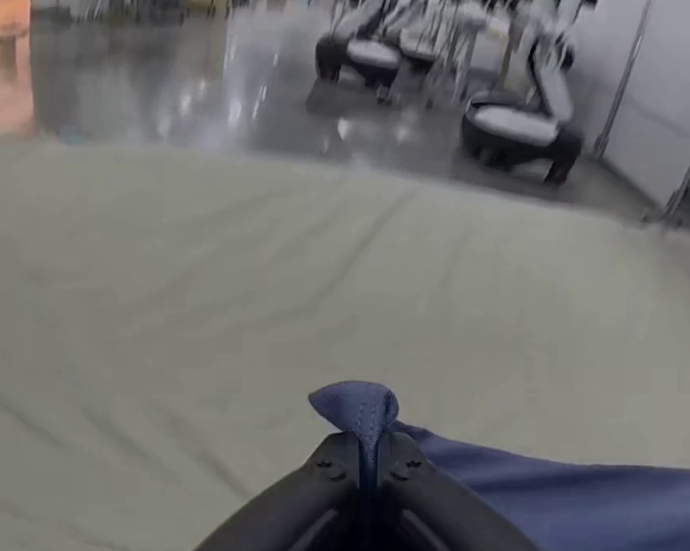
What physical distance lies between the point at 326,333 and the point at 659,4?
11.593 ft

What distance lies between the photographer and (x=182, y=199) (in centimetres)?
71.0

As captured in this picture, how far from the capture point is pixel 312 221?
0.722 metres

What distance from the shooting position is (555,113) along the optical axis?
2.387 meters

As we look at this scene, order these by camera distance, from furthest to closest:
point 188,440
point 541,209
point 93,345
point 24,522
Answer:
point 541,209 → point 93,345 → point 188,440 → point 24,522

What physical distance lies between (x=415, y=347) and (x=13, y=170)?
30.60 inches

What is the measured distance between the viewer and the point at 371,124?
2879 millimetres

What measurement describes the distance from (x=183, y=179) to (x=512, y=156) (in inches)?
82.57

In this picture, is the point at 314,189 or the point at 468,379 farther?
the point at 314,189

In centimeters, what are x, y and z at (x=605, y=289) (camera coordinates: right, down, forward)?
(45.6, 3.0, 71.3)

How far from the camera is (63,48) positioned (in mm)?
3834

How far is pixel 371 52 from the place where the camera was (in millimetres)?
3439

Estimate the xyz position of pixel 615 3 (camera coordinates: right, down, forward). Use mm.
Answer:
(2218, -2216, 2836)

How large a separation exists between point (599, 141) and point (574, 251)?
3.021 m

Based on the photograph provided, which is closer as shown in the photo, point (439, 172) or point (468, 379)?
point (468, 379)

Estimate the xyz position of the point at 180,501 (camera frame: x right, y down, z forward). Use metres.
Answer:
(-0.133, 0.183, 0.326)

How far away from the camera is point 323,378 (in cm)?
46.3

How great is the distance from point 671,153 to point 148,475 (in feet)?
10.526

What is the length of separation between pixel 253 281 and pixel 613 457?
18.87 inches

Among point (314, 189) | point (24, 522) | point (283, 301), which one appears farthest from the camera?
point (314, 189)

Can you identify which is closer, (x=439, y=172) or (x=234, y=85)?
(x=439, y=172)

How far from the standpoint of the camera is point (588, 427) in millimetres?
453

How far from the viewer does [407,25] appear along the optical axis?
14.846 feet
